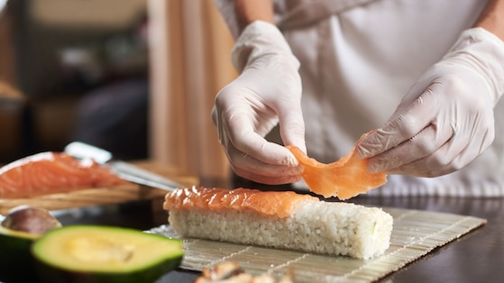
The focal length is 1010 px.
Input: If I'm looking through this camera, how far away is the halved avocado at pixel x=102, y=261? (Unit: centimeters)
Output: Around 66.2 cm.
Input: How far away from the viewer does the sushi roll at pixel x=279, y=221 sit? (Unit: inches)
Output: Roughly 31.7 in.
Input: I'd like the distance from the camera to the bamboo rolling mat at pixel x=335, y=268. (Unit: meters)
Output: That's 0.752 m.
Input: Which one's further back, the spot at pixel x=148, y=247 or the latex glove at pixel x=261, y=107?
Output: The more distant is the latex glove at pixel x=261, y=107.
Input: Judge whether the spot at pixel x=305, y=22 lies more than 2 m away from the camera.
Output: nope
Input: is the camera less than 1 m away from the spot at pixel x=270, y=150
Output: yep
